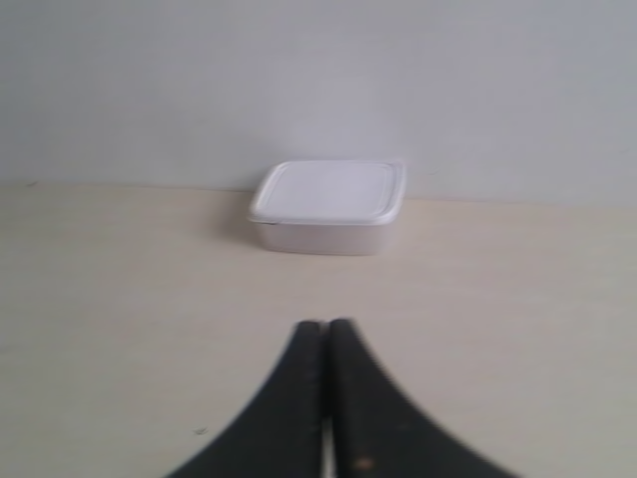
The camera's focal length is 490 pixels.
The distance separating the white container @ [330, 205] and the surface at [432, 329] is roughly 0.200 meters.
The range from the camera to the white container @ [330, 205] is 0.631 meters.
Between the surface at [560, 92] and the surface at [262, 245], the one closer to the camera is the surface at [560, 92].
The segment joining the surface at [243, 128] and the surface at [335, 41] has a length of 0.200 meters.
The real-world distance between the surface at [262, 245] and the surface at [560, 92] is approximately 0.418 meters.
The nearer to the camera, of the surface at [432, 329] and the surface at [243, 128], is the surface at [432, 329].
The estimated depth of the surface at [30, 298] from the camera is 0.677 meters.
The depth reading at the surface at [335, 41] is 0.602 meters.
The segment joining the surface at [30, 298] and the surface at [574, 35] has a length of 0.746 meters.
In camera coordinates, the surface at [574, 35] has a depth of 0.524 meters.
